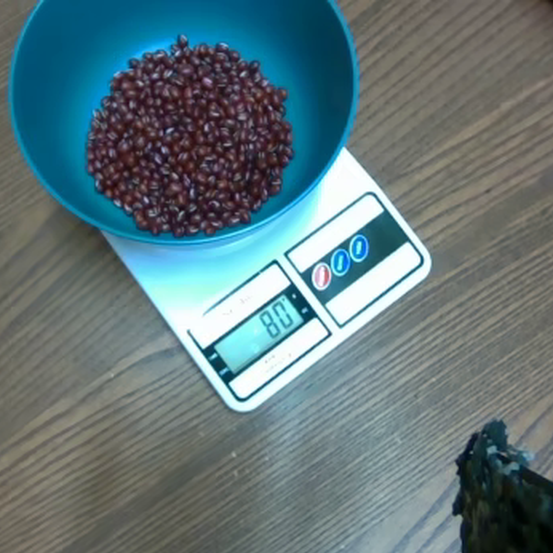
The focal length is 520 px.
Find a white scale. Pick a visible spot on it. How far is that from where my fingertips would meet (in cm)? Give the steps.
Where the fingertips would meet: at (212, 472), depth ≈ 9.5 cm
White scale: at (264, 298), depth ≈ 30.7 cm
Forward = object depth − fingertip depth = 30.7 − 9.5 = 21.2 cm
Right of the fingertips ≈ 2.9 cm
Down from the fingertips ≈ -2.8 cm
Distance = √(forward² + right² + down²) = √(21.2² + 2.9² + (-2.8)²) = 21.6 cm
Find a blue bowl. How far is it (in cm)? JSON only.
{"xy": [85, 34], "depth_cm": 28.5}
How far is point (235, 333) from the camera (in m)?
0.305
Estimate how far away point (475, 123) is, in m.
0.347
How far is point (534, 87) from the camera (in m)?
0.351
